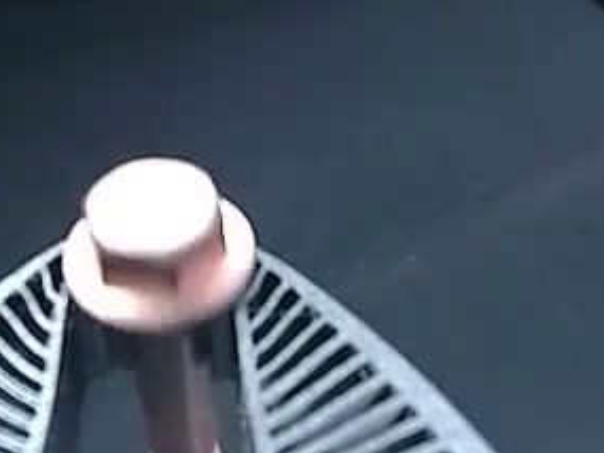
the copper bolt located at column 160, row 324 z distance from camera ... 11.1 centimeters
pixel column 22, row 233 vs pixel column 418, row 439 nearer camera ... Pixel column 418, row 439
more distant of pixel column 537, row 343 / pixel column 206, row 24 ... Pixel column 206, row 24
